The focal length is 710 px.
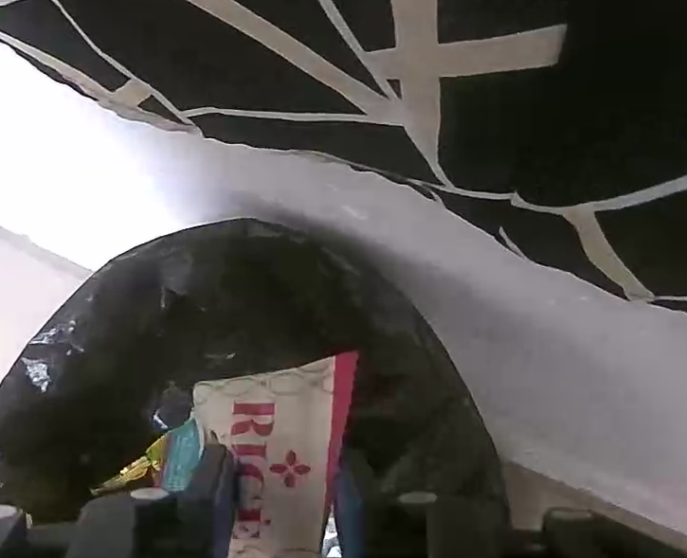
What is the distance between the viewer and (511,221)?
0.631 feet

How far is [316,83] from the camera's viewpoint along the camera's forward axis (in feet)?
0.569

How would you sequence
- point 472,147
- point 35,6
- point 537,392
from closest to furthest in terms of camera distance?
point 472,147
point 35,6
point 537,392

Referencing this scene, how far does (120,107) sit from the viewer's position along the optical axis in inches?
9.27

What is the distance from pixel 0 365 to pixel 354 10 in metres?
0.793

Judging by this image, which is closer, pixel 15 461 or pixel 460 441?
pixel 460 441

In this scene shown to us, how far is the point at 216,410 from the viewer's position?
0.529 feet

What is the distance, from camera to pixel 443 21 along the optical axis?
0.131 metres

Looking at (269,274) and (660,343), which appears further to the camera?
(269,274)

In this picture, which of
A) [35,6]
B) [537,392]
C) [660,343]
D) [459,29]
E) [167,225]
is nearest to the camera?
[459,29]

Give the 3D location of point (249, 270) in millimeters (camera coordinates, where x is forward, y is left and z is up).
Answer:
(390, 52, 5)

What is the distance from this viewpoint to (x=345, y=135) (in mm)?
194

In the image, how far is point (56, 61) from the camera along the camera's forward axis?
22.8 cm

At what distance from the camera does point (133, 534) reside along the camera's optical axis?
0.263 ft

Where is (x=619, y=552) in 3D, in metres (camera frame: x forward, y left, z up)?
(0.076, -0.034, -0.032)

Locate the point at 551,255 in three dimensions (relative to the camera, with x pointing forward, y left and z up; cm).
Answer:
(19.9, -6.1, 0.7)

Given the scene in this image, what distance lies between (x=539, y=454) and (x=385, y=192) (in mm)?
348

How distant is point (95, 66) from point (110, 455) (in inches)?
11.35

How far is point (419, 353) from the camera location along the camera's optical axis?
1.109ft

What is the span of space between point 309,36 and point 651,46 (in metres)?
0.078

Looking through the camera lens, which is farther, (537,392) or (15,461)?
(537,392)

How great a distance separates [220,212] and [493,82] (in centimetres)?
29.5

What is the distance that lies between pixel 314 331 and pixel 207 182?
0.347 ft
